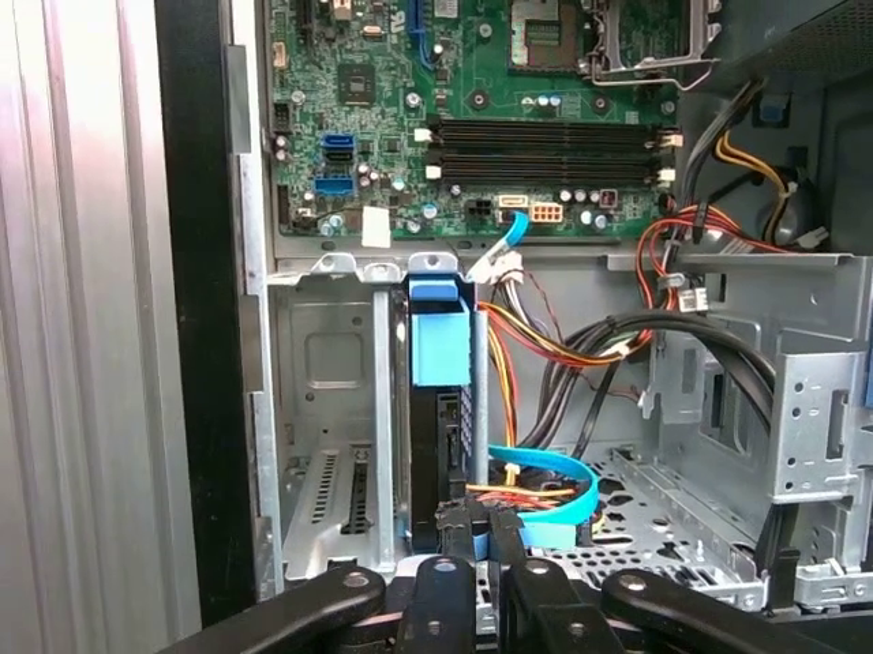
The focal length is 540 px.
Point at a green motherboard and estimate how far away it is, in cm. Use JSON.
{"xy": [450, 115], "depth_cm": 32.6}
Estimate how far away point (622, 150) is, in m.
0.337
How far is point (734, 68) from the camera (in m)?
0.308
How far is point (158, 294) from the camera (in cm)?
34.1
